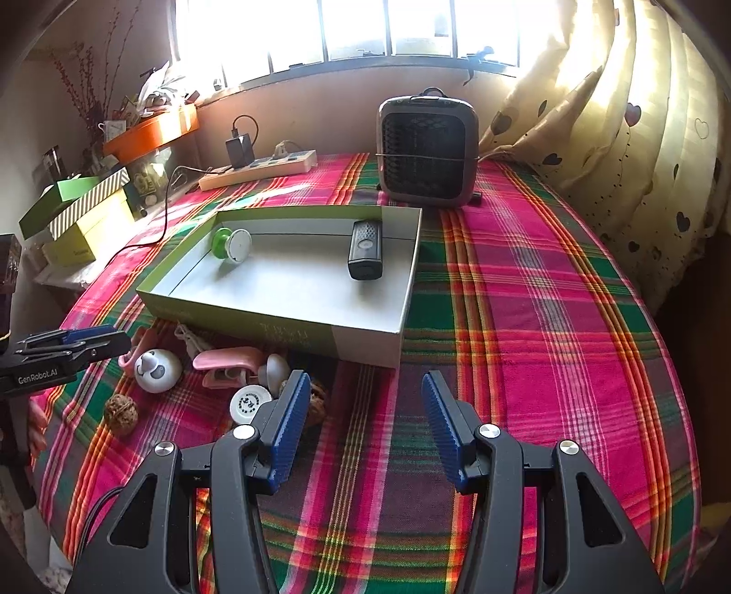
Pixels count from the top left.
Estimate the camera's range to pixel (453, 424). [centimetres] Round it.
8 centimetres
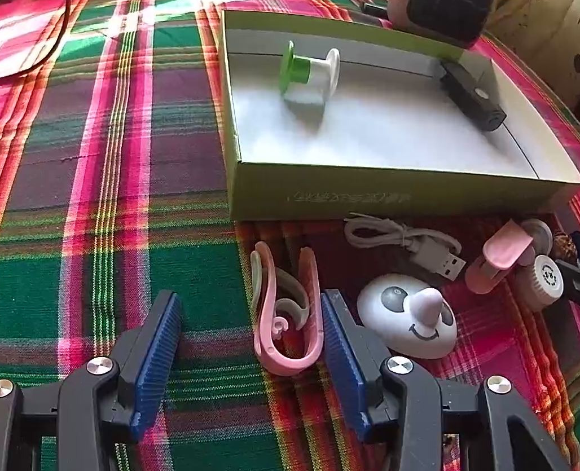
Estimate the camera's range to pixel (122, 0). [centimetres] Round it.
26 centimetres
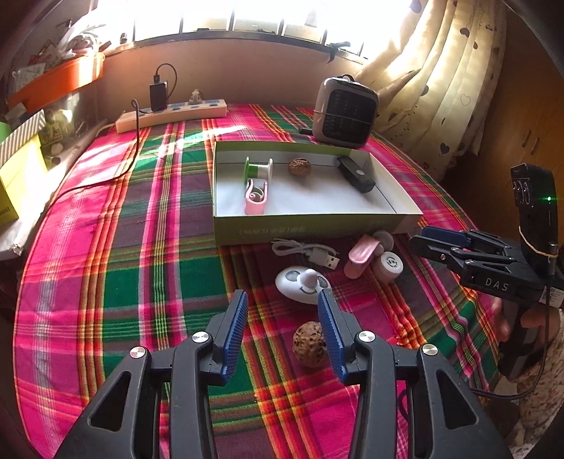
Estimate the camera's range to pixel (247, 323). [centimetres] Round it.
15 centimetres
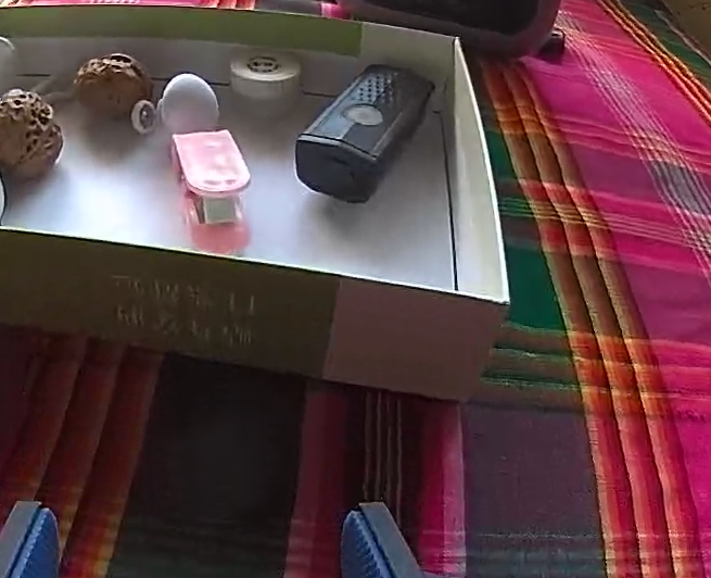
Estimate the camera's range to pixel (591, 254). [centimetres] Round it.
22 centimetres
